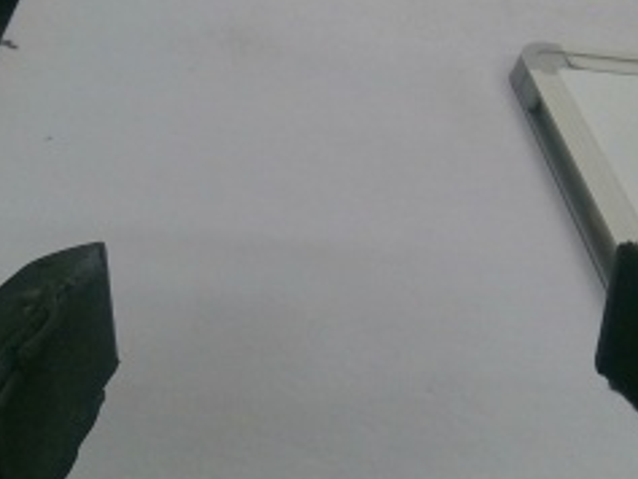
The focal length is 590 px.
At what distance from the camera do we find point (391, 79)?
0.278 m

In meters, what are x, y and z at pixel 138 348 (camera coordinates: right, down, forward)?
(-0.052, 0.031, 0.165)

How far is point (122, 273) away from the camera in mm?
181

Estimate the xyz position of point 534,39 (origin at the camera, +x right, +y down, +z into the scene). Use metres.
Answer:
(0.117, -0.109, 0.327)

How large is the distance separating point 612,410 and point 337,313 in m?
0.089

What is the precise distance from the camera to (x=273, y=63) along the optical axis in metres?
0.270

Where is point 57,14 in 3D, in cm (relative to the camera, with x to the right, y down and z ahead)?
(-11.9, -10.2, 26.5)

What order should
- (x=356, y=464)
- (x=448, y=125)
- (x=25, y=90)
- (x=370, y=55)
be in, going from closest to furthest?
(x=356, y=464) → (x=25, y=90) → (x=448, y=125) → (x=370, y=55)

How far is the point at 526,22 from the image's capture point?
0.338 meters

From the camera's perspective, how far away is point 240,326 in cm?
17.6

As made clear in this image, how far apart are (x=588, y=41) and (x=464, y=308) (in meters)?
0.218

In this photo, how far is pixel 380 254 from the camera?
0.205m

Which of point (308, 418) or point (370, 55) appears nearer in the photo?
point (308, 418)

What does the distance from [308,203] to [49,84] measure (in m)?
0.117

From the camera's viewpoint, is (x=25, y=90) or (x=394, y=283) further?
(x=25, y=90)

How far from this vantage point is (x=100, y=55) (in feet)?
0.824

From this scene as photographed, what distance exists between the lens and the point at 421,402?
0.170m

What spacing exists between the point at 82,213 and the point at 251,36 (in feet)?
0.437

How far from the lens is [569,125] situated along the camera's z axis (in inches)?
10.13

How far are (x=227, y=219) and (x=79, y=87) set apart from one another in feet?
0.298

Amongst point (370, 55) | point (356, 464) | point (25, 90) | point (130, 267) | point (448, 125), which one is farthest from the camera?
point (370, 55)

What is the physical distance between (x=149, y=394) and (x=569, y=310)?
0.466ft

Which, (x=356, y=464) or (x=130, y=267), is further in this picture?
(x=130, y=267)
